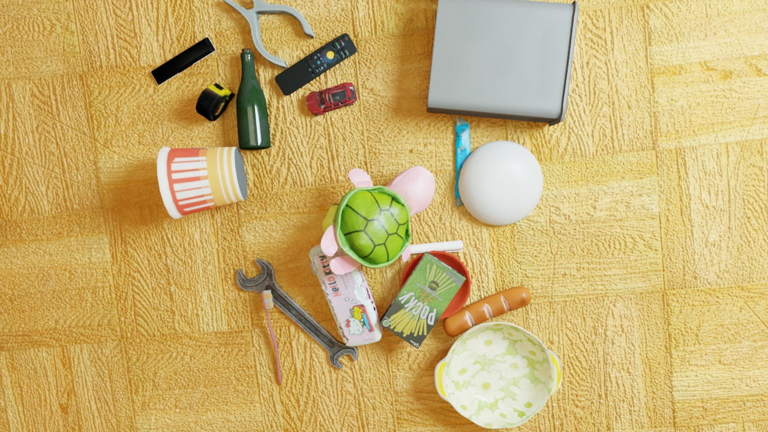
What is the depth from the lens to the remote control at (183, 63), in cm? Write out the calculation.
Edges: (154, 78), (212, 43)
True span across the view ≈ 12.1 cm
Apparent span = √((212 - 154)² + (78 - 43)²) = 68 px
Focal length ≈ 550 px
Depth = focal length × true span / apparent span = 550 × 12.1 / 68 = 97.9 cm
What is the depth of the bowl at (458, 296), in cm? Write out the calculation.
Edges: (413, 258), (464, 304)
True span across the view ≈ 12.3 cm
Apparent span = √((464 - 413)² + (304 - 258)²) = 69 px
Depth = focal length × true span / apparent span = 550 × 12.3 / 69 = 98.0 cm
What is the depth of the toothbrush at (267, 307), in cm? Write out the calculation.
Edges: (262, 290), (282, 383)
True span across the view ≈ 17.3 cm
Apparent span = √((282 - 262)² + (383 - 290)²) = 95 px
Depth = focal length × true span / apparent span = 550 × 17.3 / 95 = 100.2 cm
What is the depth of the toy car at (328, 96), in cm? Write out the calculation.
Edges: (306, 106), (356, 91)
True span across the view ≈ 9.0 cm
Apparent span = √((356 - 306)² + (106 - 91)²) = 52 px
Depth = focal length × true span / apparent span = 550 × 9.0 / 52 = 95.2 cm
